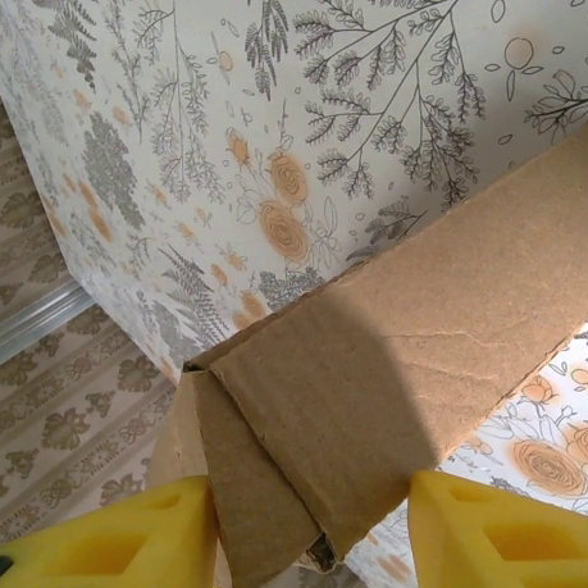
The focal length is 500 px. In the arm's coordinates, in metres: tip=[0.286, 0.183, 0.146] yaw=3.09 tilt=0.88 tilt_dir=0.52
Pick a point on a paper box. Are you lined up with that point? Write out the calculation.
Paper box: pixel (310, 416)
Spot straight below the gripper: (316, 497)
Error right in the picture ≈ -0.009 m
Error up in the picture ≈ 0.010 m
Picture right, in the arm's axes = (cos(yaw), sin(yaw)) = (cos(3.09), sin(3.09)) = (-0.999, 0.052)
Picture up, in the arm's axes = (-sin(yaw), cos(yaw)) = (-0.052, -0.999)
Move = error right · picture right + error up · picture up = -0.009 · (-0.999, 0.052) + 0.010 · (-0.052, -0.999) = (0.008, -0.010) m
Goal = tip + move = (0.286, 0.183) + (0.008, -0.010) = (0.294, 0.173) m
Length of the move = √(0.008² + (-0.010)²) = 0.013 m
Lined up (within 0.02 m)? 0.013 < 0.02, so yes
